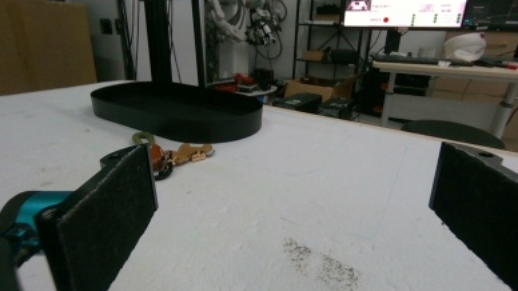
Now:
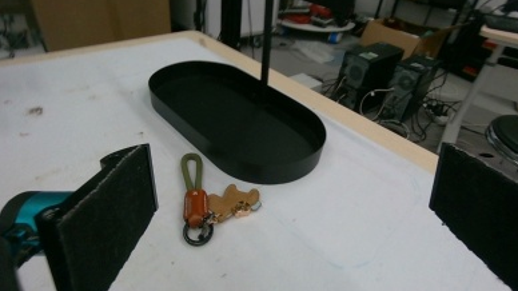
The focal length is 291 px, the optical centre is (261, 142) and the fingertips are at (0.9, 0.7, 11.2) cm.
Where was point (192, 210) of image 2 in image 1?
[151, 157]
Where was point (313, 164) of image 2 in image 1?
[256, 127]
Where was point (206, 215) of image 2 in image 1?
[163, 156]
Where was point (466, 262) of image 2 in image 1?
[394, 159]
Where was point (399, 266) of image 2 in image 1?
[344, 167]
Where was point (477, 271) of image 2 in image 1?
[403, 163]
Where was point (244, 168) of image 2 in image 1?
[195, 134]
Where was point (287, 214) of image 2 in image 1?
[240, 155]
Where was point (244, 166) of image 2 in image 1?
[195, 132]
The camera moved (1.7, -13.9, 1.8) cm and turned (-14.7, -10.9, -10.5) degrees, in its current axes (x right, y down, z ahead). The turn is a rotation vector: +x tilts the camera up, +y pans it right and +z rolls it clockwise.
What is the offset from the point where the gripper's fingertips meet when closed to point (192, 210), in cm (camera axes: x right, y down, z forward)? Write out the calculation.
In image 1: (151, 157)
Lens distortion: small
With the camera's turn undone = (151, 157) rotated by (14.7, 10.9, 10.5) degrees = (215, 68)
Parallax in y = 68 − 210 = -142 px
Pixels from centre = 68 − 142 = -74 px
Depth = (focal length × move down − pixels from centre × move ahead) ÷ parallax = (291 × (-13.9) − (-74) × 1.8) ÷ (-142) = (-4044.9 − (-133.2)) ÷ (-142) = -3911.7 ÷ (-142) = 27.5 cm
Right of the camera = (x − centre x) × depth ÷ focal length = (192 − 261) × 27.5 ÷ 291 = -6.5 cm
Down from the camera = (y − centre y) × depth ÷ focal length = (210 − 142) × 27.5 ÷ 291 = 6.4 cm
Offset = (right, down, depth) − fingertips = (-6.5, 6.4, 27.5) − (0.9, 0.7, 11.2) = (-7.4, 5.7, 16.3) cm
Between the fingers? no
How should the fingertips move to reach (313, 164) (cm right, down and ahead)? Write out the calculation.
In image 1: (256, 127)
Lens distortion: small
With the camera's turn undone = (256, 127) rotated by (14.7, 10.9, 10.5) degrees = (323, 53)
Parallax in y = 53 − 164 = -111 px
Pixels from centre = 53 − 142 = -89 px
Depth = (focal length × move down − pixels from centre × move ahead) ÷ parallax = (291 × (-13.9) − (-89) × 1.8) ÷ (-111) = (-4044.9 − (-160.2)) ÷ (-111) = -3884.7 ÷ (-111) = 35.0 cm
Right of the camera = (x − centre x) × depth ÷ focal length = (313 − 261) × 35.0 ÷ 291 = 6.3 cm
Down from the camera = (y − centre y) × depth ÷ focal length = (164 − 142) × 35.0 ÷ 291 = 2.6 cm
Offset = (right, down, depth) − fingertips = (6.3, 2.6, 35.0) − (0.9, 0.7, 11.2) = (5.4, 1.9, 23.8) cm
Between the fingers? no
